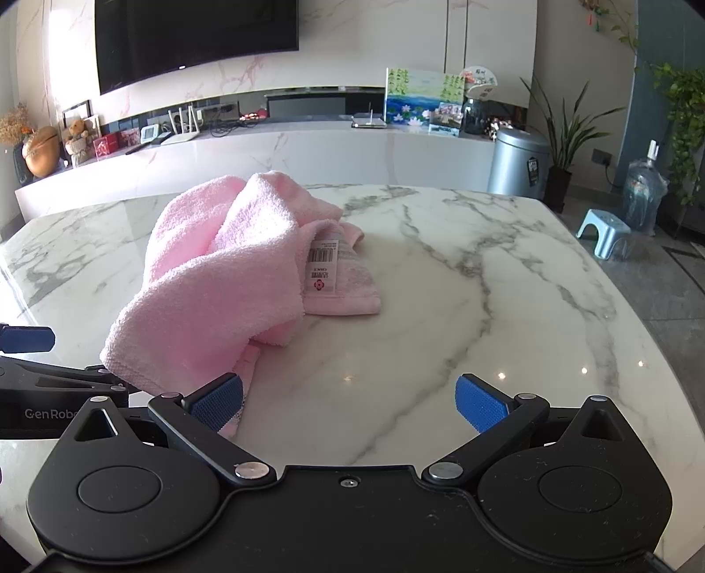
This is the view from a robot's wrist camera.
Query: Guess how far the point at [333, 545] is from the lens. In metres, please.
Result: I'd say 0.04 metres.
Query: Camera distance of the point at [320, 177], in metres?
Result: I'd estimate 1.43 metres.
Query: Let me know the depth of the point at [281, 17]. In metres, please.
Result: It's about 1.04 metres away.
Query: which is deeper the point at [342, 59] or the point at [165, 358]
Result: The point at [342, 59] is deeper.
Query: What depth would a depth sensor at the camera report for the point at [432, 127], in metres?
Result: It's 1.32 metres away.
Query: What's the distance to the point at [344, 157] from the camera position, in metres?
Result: Approximately 1.37 metres.
